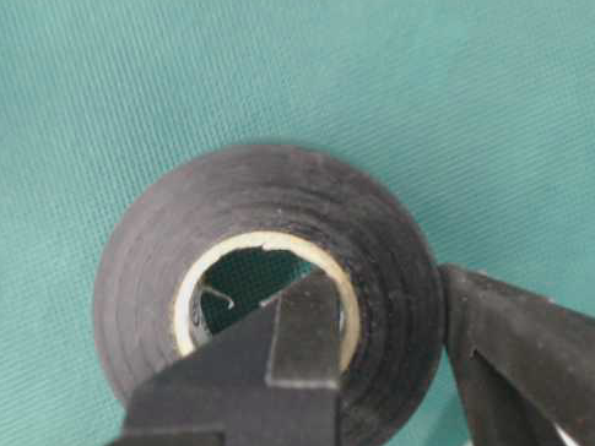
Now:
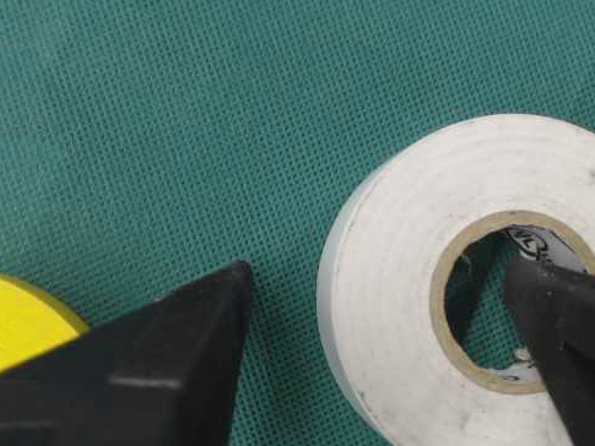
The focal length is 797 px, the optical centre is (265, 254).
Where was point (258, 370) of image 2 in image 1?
out of view
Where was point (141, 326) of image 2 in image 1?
on the gripper
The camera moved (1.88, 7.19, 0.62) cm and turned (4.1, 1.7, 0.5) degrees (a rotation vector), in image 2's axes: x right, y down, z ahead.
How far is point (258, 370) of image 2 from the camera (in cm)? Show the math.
Same point in image 1: out of view, so can't triangulate
Depth by eye ≈ 17.4 cm
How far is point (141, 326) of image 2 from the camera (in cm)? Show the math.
Same point in image 1: it moves with the camera, so can't triangulate
Depth by eye ≈ 11.1 cm
